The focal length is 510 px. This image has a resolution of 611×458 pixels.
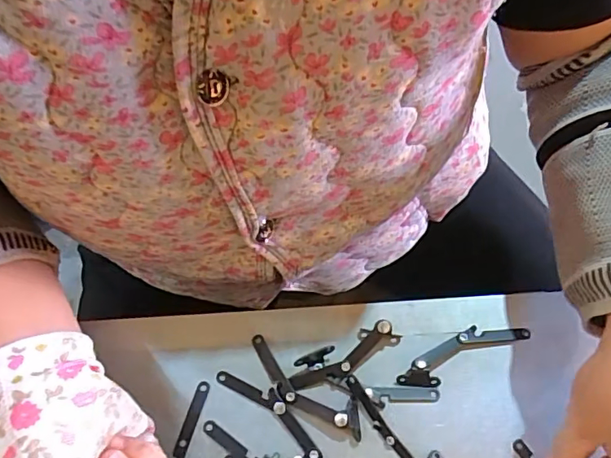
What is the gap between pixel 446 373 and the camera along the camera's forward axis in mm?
342

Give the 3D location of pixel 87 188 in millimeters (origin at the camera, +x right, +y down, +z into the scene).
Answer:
(-115, -21, 271)

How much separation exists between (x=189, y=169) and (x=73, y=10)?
0.093 metres

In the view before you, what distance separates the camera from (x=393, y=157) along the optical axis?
29.9 cm

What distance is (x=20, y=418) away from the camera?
9.73 inches

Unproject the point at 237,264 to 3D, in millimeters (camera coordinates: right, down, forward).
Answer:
(-47, 25, 353)

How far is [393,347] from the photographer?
35.3 cm

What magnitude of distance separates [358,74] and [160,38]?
0.089 m

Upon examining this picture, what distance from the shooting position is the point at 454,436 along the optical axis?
0.327 m

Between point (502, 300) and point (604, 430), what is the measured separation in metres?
0.114

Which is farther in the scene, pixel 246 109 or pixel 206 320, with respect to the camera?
pixel 206 320

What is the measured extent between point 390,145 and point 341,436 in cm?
19.0

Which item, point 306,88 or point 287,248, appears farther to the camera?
point 287,248

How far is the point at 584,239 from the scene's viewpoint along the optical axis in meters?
0.293

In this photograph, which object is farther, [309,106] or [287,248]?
[287,248]

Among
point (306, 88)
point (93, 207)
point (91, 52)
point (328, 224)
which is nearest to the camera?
point (91, 52)

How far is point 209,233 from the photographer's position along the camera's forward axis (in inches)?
12.47

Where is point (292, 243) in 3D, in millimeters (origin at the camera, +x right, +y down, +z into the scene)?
(-9, 10, 336)

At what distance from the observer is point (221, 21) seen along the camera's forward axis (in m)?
0.216

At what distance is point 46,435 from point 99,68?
0.171 m

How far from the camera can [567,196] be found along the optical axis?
31.1cm

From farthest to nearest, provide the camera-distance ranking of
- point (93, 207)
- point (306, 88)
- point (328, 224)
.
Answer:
point (328, 224) > point (93, 207) > point (306, 88)

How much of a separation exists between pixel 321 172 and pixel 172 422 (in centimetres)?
19.7
